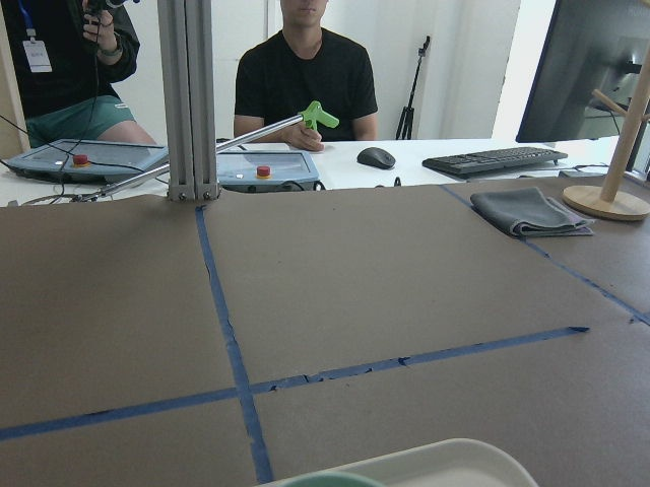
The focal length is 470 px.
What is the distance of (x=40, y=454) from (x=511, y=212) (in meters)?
0.606

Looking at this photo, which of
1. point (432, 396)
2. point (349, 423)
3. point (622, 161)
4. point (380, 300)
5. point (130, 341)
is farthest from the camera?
point (622, 161)

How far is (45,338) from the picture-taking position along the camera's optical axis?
1.239ft

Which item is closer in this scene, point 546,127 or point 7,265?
point 7,265

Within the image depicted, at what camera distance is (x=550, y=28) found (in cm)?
88.4

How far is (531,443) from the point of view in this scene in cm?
31.5

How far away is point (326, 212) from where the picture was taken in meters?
0.657

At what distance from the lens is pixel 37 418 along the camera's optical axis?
1.003 feet

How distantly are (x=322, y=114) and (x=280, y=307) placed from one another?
106.9 cm

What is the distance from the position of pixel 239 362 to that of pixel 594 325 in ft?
1.098

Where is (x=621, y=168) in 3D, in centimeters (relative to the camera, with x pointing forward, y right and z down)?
(72.4, 45.4, -11.9)

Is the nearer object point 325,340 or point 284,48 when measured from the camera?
point 325,340

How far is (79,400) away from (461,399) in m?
0.269

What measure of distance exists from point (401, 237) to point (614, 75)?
78.2cm

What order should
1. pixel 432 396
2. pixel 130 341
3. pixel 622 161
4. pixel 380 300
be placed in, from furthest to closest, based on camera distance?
pixel 622 161
pixel 380 300
pixel 130 341
pixel 432 396

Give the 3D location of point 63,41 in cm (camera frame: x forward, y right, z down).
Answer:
(133.3, -74.2, -58.2)

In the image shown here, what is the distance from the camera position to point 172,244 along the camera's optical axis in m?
0.540

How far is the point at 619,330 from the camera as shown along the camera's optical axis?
0.444 meters

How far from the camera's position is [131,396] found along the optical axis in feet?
1.080

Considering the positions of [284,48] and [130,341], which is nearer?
[130,341]

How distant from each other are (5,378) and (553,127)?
41.25 inches

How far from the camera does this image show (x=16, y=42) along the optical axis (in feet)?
4.229

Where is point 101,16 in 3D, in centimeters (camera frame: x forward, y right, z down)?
(117.5, -56.0, -57.4)
